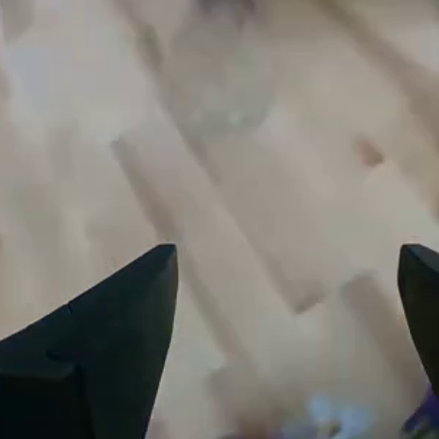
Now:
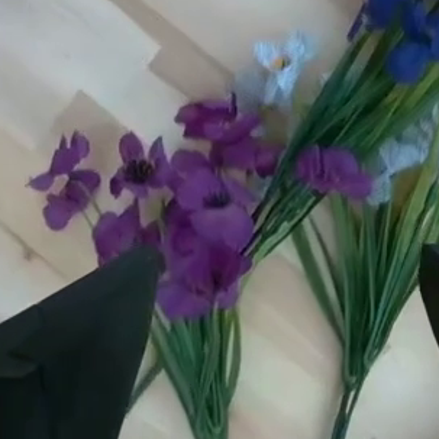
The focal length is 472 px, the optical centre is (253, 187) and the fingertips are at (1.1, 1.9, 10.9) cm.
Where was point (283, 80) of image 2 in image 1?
out of view
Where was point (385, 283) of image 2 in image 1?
out of view
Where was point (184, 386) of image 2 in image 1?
out of view
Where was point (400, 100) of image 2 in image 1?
out of view
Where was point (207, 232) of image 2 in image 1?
out of view
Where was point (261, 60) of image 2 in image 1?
[313, 415]
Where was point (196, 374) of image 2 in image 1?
out of view
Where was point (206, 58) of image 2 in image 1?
[261, 387]
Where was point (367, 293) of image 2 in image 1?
out of view
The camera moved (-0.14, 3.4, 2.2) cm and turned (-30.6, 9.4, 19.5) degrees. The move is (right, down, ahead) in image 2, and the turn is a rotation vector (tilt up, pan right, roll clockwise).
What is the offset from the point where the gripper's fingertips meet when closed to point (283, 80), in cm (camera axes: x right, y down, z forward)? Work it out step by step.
In image 1: out of view, so can't triangulate
Depth by eye ≈ 21.8 cm
Right of the camera = (x - centre x) * depth / focal length = (283 - 253) * 21.8 / 472 = 1.4 cm
Down from the camera = (y - centre y) * depth / focal length = (80 - 187) * 21.8 / 472 = -4.9 cm
Offset = (right, down, depth) - fingertips = (1.4, -4.9, 21.8) - (1.1, 1.9, 10.9) = (0.3, -6.8, 10.9) cm
Between the fingers? no
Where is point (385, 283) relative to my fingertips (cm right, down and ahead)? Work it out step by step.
In image 1: out of view, so can't triangulate
Depth by eye ≈ 23.4 cm
Right of the camera = (x - centre x) * depth / focal length = (385 - 253) * 23.4 / 472 = 6.5 cm
Down from the camera = (y - centre y) * depth / focal length = (283 - 187) * 23.4 / 472 = 4.8 cm
Offset = (right, down, depth) - fingertips = (6.5, 4.8, 23.4) - (1.1, 1.9, 10.9) = (5.4, 2.9, 12.5) cm
Between the fingers? no
